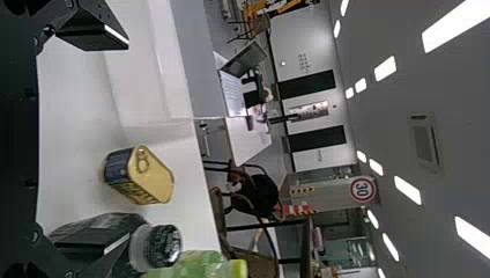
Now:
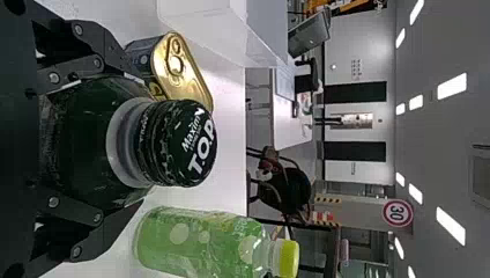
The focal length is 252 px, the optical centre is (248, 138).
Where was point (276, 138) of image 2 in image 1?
[236, 155]
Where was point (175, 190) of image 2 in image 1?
hidden
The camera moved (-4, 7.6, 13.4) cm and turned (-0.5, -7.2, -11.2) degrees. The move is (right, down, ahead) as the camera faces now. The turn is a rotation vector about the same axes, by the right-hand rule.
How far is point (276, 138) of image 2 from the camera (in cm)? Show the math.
Same point in image 1: (236, 155)
Lens distortion: small
Without the rotation = (236, 155) rotated by (0.5, 7.2, 11.2) degrees = (265, 153)
Parallax in y = 153 − 138 = 15 px
Pixels from centre = 153 − 138 = 15 px
Depth = (focal length × move down − pixels from centre × move ahead) ÷ parallax = (252 × 7.6 − 15 × 13.4) ÷ 15 = (1915.2 − 201) ÷ 15 = 1714.2 ÷ 15 = 114.3 cm
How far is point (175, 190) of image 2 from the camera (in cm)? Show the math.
Same point in image 1: hidden, so can't triangulate
Depth ≈ 30.0 cm
